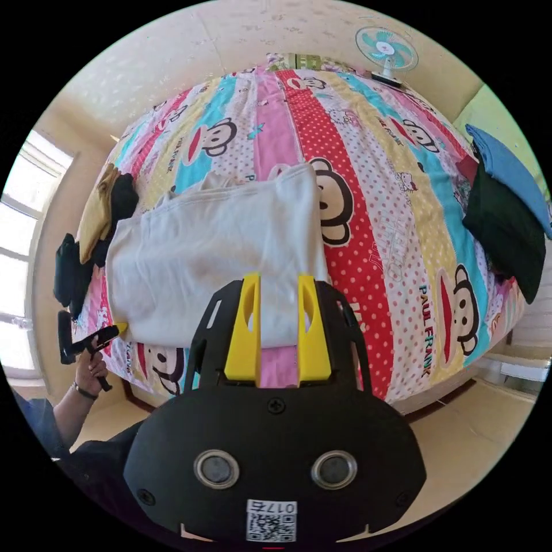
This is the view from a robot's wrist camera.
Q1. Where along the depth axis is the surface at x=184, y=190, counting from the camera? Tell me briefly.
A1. The camera sees the surface at x=184, y=190 at a depth of 33.9 cm.

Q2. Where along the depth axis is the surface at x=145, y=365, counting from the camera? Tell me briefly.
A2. The camera sees the surface at x=145, y=365 at a depth of 28.4 cm.

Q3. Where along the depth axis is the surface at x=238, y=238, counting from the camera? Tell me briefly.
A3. The camera sees the surface at x=238, y=238 at a depth of 26.1 cm.

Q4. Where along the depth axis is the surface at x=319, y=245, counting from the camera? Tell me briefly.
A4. The camera sees the surface at x=319, y=245 at a depth of 25.1 cm.

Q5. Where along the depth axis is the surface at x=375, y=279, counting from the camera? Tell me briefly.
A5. The camera sees the surface at x=375, y=279 at a depth of 25.0 cm.

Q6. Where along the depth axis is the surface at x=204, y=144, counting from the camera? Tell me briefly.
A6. The camera sees the surface at x=204, y=144 at a depth of 35.4 cm.

